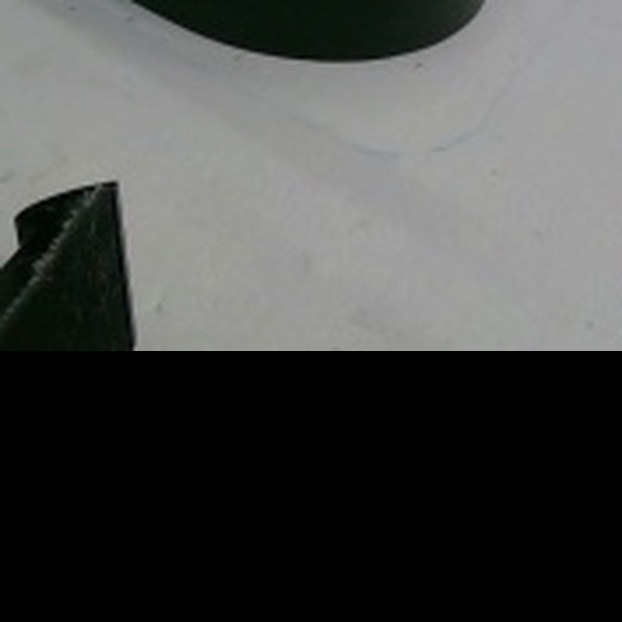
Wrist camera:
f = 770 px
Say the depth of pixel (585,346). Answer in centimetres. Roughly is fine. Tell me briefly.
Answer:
It's roughly 19 centimetres from the lens.
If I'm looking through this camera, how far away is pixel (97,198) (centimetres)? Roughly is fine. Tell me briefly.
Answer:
The camera is 10 centimetres from pixel (97,198).
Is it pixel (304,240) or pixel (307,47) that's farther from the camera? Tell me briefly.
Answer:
Probably pixel (307,47).
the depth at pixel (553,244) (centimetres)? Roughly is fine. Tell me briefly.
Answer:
Its depth is about 21 centimetres.
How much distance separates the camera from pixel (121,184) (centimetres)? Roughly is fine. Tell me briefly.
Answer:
Estimated at 20 centimetres.
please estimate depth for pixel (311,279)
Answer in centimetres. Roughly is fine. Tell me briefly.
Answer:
19 centimetres.
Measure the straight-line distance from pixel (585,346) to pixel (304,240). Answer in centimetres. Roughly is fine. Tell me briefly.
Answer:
That's roughly 8 centimetres.
